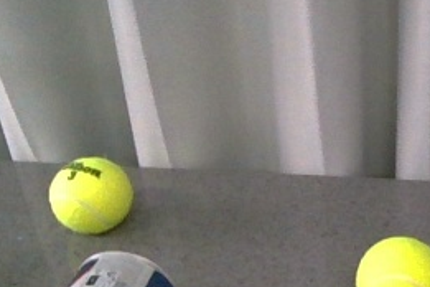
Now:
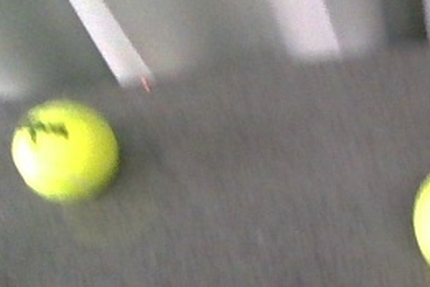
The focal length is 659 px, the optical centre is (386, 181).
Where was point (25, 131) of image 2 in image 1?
[67, 170]
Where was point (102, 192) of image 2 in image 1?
[110, 231]
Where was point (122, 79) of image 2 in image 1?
[143, 165]
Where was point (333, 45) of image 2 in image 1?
[320, 169]
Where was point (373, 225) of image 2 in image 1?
out of view
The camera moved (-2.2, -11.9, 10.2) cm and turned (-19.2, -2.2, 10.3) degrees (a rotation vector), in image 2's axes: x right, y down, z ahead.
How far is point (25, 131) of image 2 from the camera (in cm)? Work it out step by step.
Same point in image 1: (67, 170)
Lens distortion: small
Corrected for the turn = (67, 170) rotated by (19.2, 2.2, -10.3) degrees = (66, 2)
Parallax in y = 2 - 131 = -129 px
Pixels from centre = 2 - 181 = -179 px
Depth = (focal length × move down - pixels from centre × move ahead) / parallax = (659 × (-11.9) - (-179) × 10.2) / (-129) = (-7842.1 - (-1825.8)) / (-129) = -6016.3 / (-129) = 46.6 cm
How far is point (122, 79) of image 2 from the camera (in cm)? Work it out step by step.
Same point in image 1: (143, 165)
Lens distortion: small
Corrected for the turn = (143, 165) rotated by (19.2, 2.2, -10.3) degrees = (140, -18)
Parallax in y = -18 - 79 = -97 px
Pixels from centre = -18 - 181 = -199 px
Depth = (focal length × move down - pixels from centre × move ahead) / parallax = (659 × (-11.9) - (-199) × 10.2) / (-97) = (-7842.1 - (-2029.8)) / (-97) = -5812.3 / (-97) = 59.9 cm
